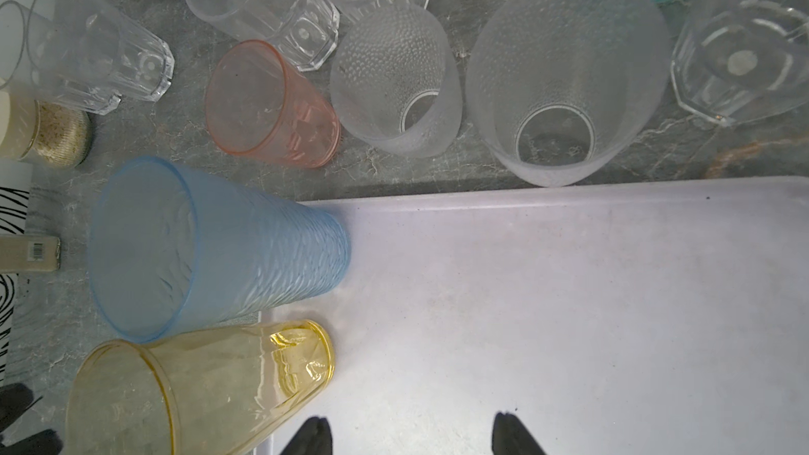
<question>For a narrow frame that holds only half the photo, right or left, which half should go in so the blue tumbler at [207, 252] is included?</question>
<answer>left</answer>
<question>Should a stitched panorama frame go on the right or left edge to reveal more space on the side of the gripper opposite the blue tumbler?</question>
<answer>right</answer>
